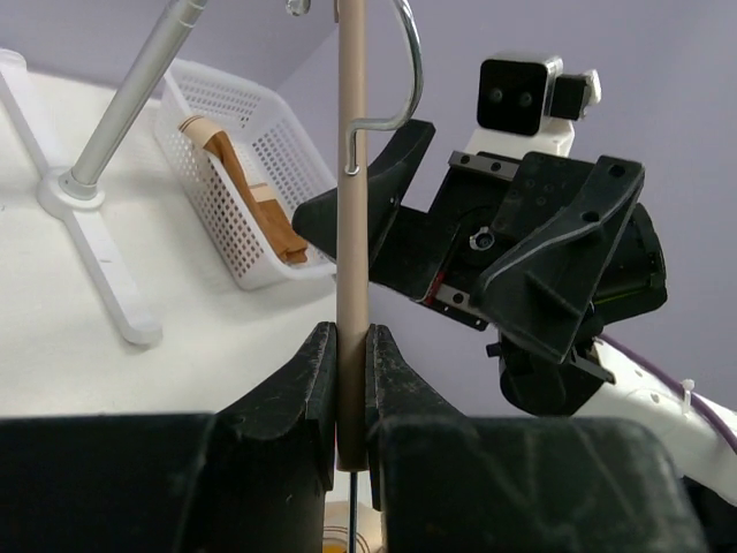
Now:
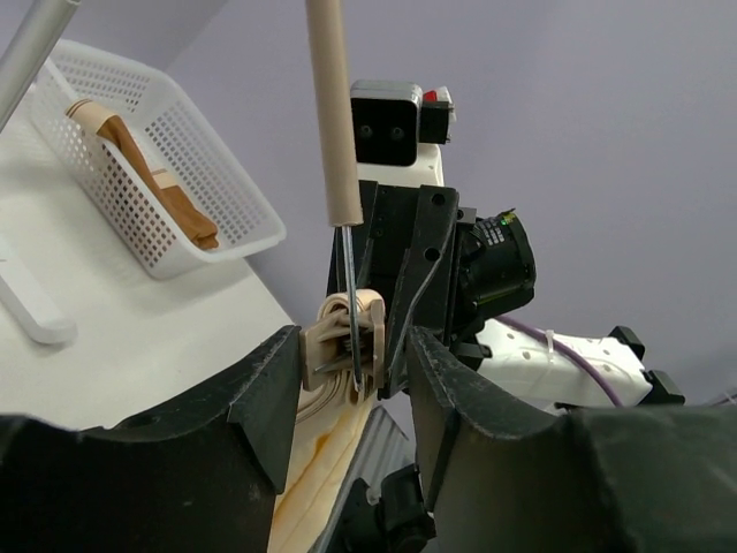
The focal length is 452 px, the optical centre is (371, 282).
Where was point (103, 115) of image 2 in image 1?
[210, 131]
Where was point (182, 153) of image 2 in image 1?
[283, 169]
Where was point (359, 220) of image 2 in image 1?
moved
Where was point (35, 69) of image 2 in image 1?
[149, 89]
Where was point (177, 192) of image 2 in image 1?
[274, 206]
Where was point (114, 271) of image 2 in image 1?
[205, 278]
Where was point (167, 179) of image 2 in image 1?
[266, 192]
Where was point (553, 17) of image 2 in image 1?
[696, 32]
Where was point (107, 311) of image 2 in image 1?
[193, 317]
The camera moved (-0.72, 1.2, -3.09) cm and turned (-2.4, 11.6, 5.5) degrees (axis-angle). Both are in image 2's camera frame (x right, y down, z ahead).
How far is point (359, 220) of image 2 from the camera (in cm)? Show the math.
Same point in image 1: it moved, so can't triangulate
Estimated depth ≈ 14.1 cm
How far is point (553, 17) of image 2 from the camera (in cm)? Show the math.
Same point in image 1: (696, 32)
Lens distortion: small
With the camera's turn undone = (696, 32) rotated by (2.4, -11.6, -5.5) degrees = (556, 12)
Disparity in y = 12 - 17 = -5 px, too small to triangulate
Estimated depth ≈ 65.8 cm
